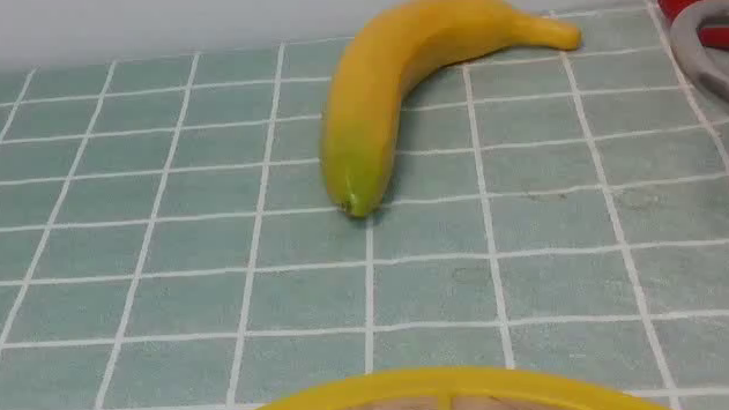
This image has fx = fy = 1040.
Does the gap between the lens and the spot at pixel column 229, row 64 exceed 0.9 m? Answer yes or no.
No.
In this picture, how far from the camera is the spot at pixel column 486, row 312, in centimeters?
38.7 cm.
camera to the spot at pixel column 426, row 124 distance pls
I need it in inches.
19.6 in.
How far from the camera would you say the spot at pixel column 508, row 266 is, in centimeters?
40.8 cm.
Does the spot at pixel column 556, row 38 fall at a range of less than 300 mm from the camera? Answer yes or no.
No.
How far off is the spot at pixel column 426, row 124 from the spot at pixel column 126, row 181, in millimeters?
144 mm.
